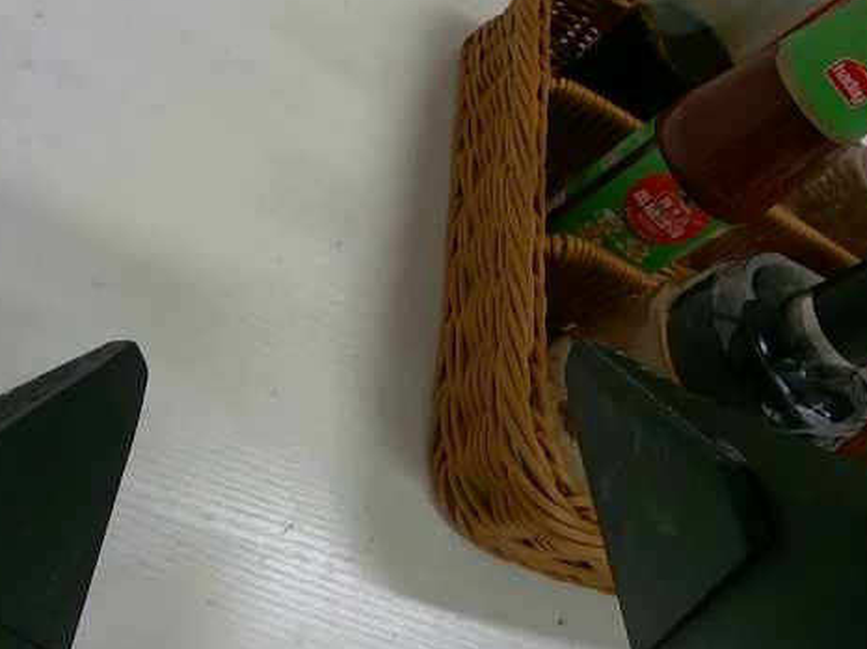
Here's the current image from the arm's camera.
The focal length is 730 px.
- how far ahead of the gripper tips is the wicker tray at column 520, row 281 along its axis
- Around 2.8 inches
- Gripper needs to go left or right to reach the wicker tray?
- Right
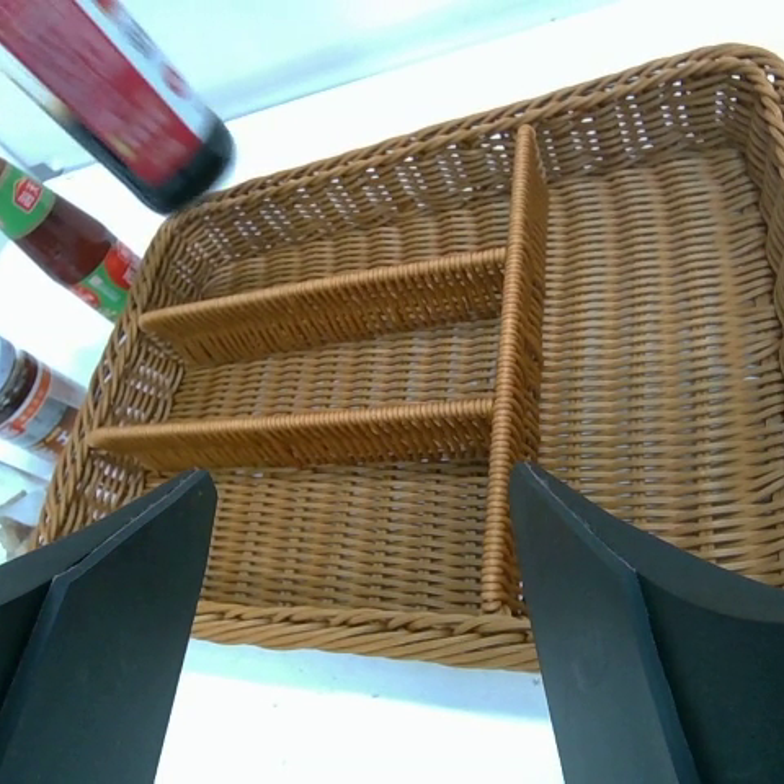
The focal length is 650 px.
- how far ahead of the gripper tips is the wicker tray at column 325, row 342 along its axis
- Around 8.0 inches
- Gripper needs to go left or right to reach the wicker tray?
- Left
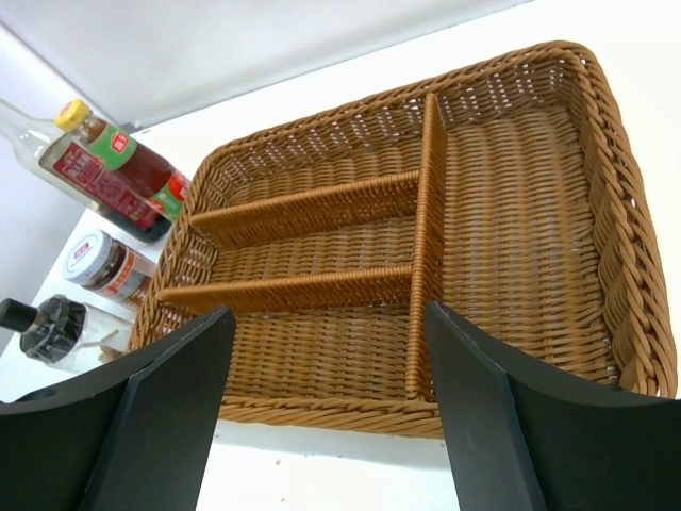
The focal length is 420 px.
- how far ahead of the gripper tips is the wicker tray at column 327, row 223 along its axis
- Around 7.8 inches
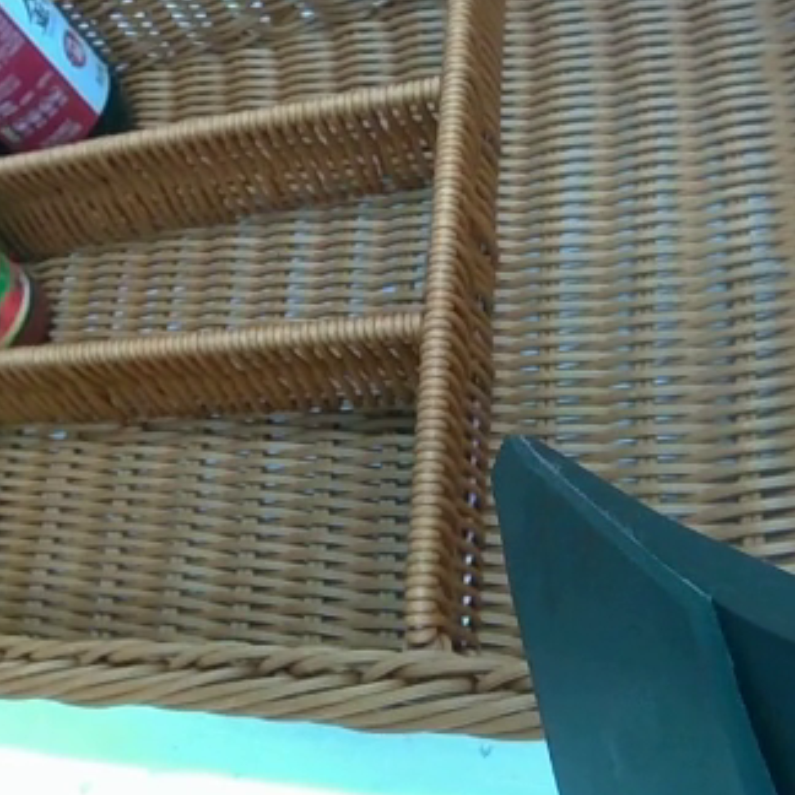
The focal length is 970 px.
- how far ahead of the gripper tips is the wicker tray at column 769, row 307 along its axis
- Around 4.0 inches
